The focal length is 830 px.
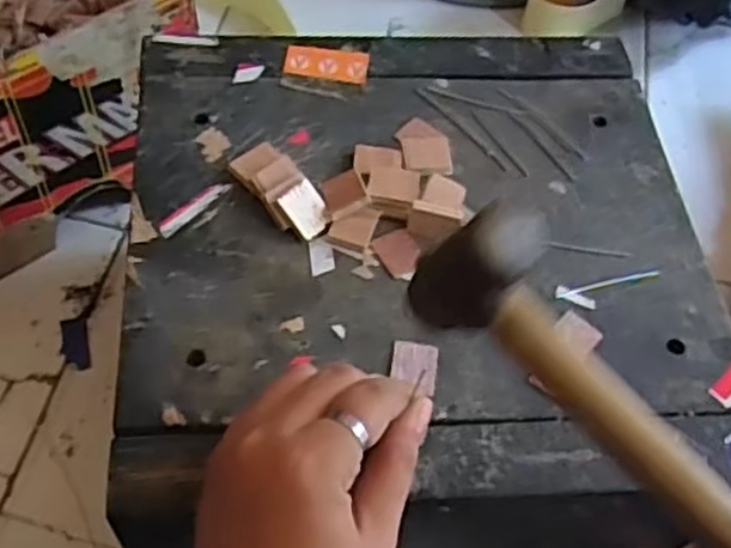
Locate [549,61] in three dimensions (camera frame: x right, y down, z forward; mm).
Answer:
(105, -122, 480)

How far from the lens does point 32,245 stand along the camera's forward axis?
0.60 meters

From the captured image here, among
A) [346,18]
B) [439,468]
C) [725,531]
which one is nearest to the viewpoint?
[725,531]

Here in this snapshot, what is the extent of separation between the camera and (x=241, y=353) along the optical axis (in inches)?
14.04

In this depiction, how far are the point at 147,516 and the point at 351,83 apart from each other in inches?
9.96

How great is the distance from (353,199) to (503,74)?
0.456 feet

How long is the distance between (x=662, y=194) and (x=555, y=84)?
87mm

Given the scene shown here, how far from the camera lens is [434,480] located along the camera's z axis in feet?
1.10

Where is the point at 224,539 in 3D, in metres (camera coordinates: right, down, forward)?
(-0.048, 0.090, 0.281)

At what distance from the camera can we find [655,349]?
382 millimetres

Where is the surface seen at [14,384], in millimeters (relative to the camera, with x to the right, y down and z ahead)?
(-239, 76, 558)

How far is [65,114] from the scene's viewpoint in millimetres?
541

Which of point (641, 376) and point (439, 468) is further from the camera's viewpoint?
point (641, 376)

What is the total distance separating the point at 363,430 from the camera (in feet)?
0.93

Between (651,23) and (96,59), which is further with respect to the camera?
(651,23)

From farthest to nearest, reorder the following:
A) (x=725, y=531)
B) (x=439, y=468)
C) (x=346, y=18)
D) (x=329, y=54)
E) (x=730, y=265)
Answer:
(x=346, y=18) > (x=730, y=265) > (x=329, y=54) > (x=439, y=468) > (x=725, y=531)

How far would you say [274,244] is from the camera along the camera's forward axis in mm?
392

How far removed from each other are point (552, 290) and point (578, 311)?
16 millimetres

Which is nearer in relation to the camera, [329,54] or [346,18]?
[329,54]

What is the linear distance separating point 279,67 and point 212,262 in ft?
0.44

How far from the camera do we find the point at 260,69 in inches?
17.89

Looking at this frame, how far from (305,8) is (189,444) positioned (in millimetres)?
559

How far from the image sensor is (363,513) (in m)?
0.29
